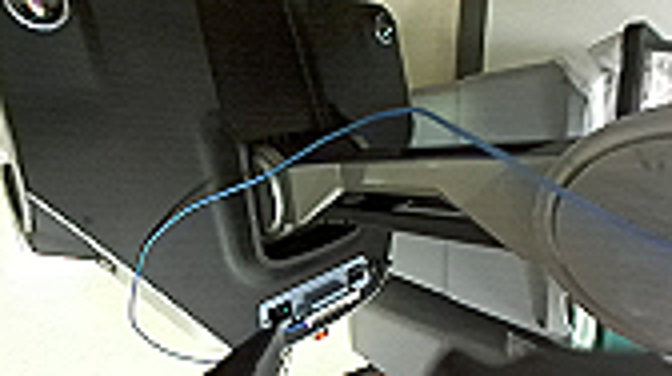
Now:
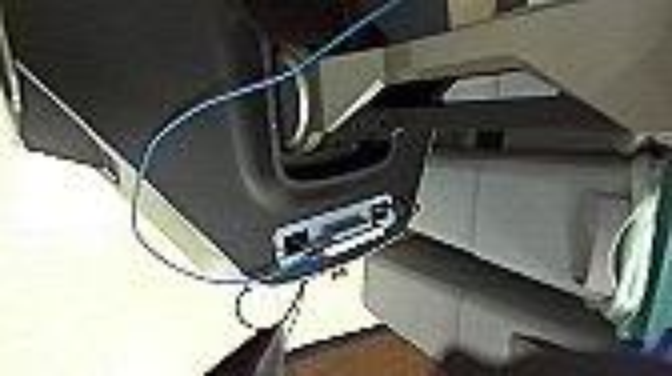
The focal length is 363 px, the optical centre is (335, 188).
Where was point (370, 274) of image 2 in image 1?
[357, 318]
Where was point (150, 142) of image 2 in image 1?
[144, 244]
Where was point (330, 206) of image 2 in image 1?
[310, 274]
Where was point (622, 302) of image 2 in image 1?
[578, 342]
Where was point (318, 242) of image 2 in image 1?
[300, 310]
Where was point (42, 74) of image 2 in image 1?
[50, 200]
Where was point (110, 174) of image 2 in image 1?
[106, 265]
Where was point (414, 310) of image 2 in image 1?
[398, 352]
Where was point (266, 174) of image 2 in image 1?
[248, 257]
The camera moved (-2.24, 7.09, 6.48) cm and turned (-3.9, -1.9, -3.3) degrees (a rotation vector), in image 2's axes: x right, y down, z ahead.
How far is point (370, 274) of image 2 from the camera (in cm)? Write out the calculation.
Match in image 1: (357, 318)
Lens distortion: small
Without the rotation = (357, 318) rotated by (3.9, 1.9, 3.3) degrees = (362, 292)
Shift in y = 292 - 274 = 18 px
Pixels from centre = 292 - 188 = 104 px
Depth = (focal length × move down - pixels from centre × move ahead) / shift = (363 × 7.09 - 104 × 6.48) / 18 = (2573.67 - 673.92) / 18 = 1899.75 / 18 = 105.5 cm
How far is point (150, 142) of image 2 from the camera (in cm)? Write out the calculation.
Match in image 1: (144, 244)
Lens distortion: small
Without the rotation = (144, 244) rotated by (3.9, 1.9, 3.3) degrees = (158, 208)
Shift in y = 208 - 142 = 66 px
Pixels from centre = 208 - 188 = 20 px
Depth = (focal length × move down - pixels from centre × move ahead) / shift = (363 × 7.09 - 20 × 6.48) / 66 = (2573.67 - 129.6) / 66 = 2444.07 / 66 = 37.0 cm
